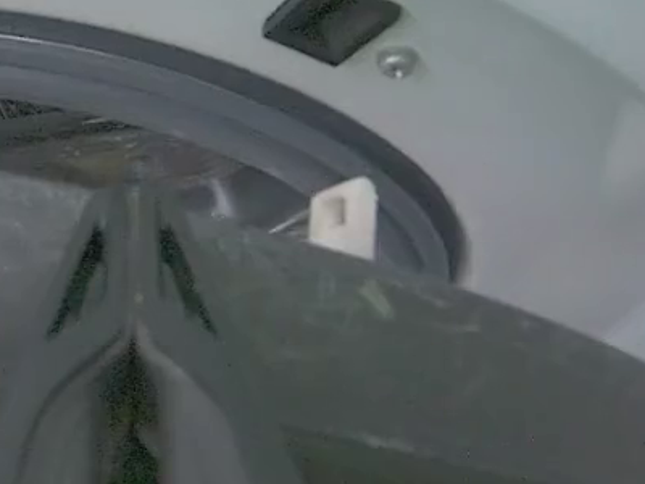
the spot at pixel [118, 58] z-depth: 18.8 cm
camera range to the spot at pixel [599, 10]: 14.7 cm
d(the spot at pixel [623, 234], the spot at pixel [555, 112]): 7.8 cm
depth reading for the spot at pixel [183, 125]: 20.9 cm
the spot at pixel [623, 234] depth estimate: 27.3 cm
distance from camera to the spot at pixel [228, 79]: 19.9 cm
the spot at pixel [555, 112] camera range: 20.9 cm
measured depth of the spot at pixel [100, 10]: 17.0 cm
